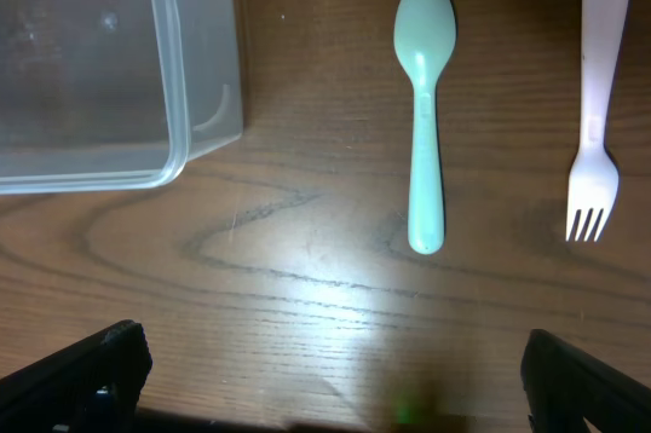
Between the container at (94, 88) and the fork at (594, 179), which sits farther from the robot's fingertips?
The container
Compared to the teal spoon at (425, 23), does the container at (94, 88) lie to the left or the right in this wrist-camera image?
Left
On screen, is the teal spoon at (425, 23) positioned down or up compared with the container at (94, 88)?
Up
